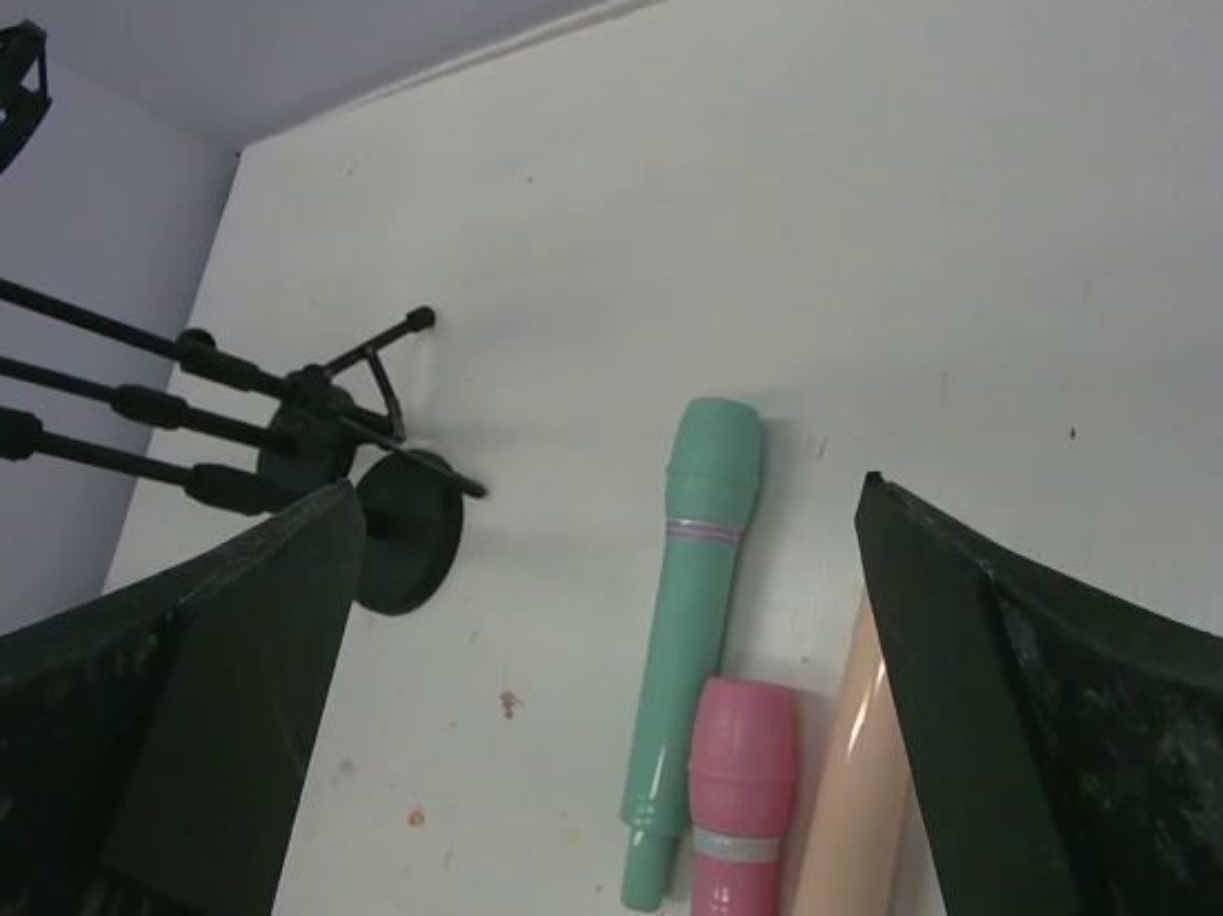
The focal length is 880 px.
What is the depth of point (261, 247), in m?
0.836
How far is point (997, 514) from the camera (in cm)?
37.1
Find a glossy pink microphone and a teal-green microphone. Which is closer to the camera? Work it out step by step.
Glossy pink microphone: pixel (743, 739), depth ≈ 36.2 cm
Teal-green microphone: pixel (714, 470), depth ≈ 41.2 cm
Depths: 36.2 < 41.2
Answer: glossy pink microphone
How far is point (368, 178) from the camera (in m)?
0.759
